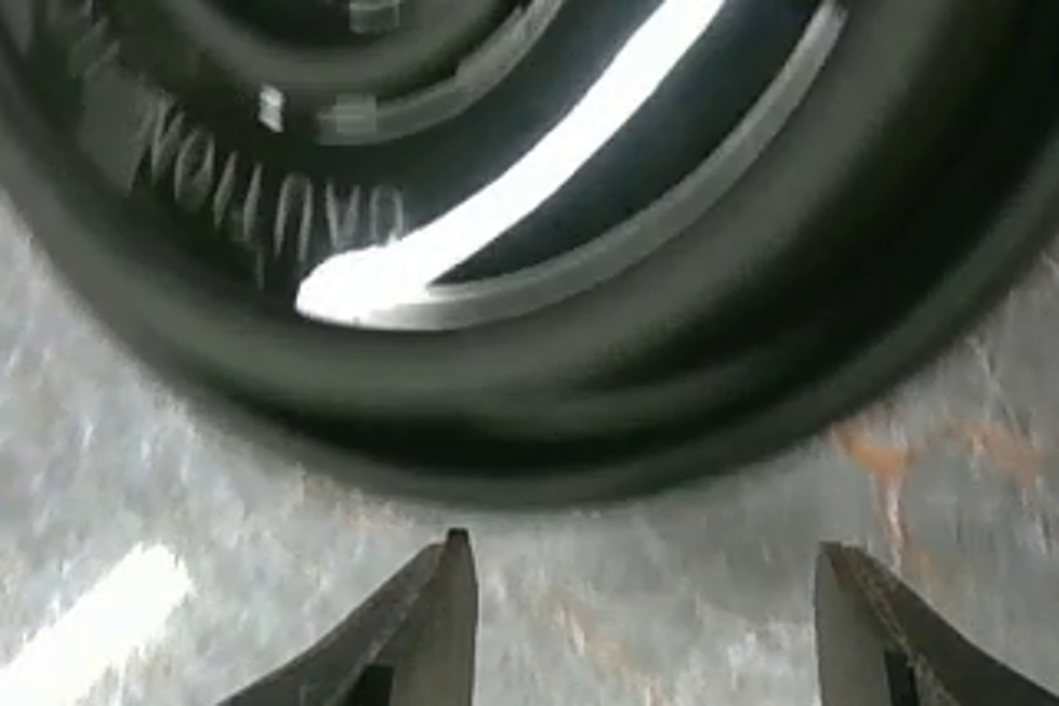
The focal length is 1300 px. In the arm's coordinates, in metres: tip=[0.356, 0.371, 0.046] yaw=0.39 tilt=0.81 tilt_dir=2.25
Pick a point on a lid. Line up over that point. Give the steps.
Lid: pixel (450, 8)
Going straight down, the gripper lands at: (713, 525)
Error right in the picture ~ 0.012 m, ignoring height (the point only appears left of the landing spot because of the viewpoint)
Error up in the picture ~ 0.049 m
Picture right, in the arm's axes = (cos(yaw), sin(yaw)) = (cos(0.39), sin(0.39)) = (0.925, 0.380)
Picture up, in the arm's axes = (-sin(yaw), cos(yaw)) = (-0.380, 0.925)
Move = error right * picture right + error up * picture up = 0.012 * (0.925, 0.380) + 0.049 * (-0.380, 0.925) = (-0.008, 0.050) m
Target = tip + move = (0.356, 0.371) + (-0.008, 0.050) = (0.348, 0.421) m
Length of the move = sqrt((-0.008)**2 + 0.050**2) = 0.051 m
Lined up before the move (within 0.02 m)? 0.051 >= 0.02, so no
